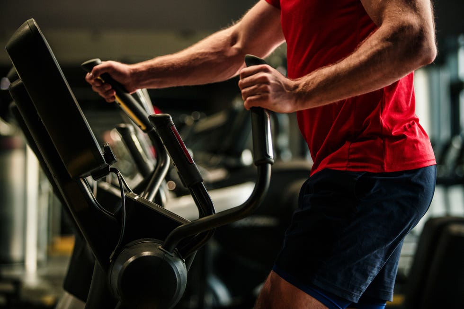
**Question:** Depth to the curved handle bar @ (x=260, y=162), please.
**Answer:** 1.50m from the camera.

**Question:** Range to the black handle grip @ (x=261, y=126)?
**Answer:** That's 1.51m.

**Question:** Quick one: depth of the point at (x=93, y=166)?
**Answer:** It's 1.54m away.

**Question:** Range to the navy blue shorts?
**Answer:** I'd say 1.57m.

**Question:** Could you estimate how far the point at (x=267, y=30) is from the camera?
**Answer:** Approximately 1.97m.

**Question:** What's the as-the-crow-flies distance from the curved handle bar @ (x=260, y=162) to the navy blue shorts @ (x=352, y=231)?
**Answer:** Just about 0.25m.

